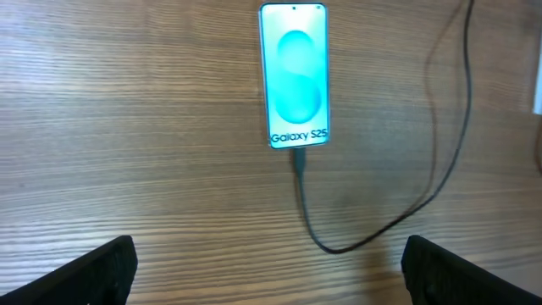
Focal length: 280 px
Question: In your own frame, how far and which ways do you need to move to touch the phone at pixel (292, 21)? [millimetres] Use a full sentence.
Answer: To land the fingertips on the phone at pixel (292, 21), translate the gripper 21 mm right, 70 mm up and 233 mm forward.

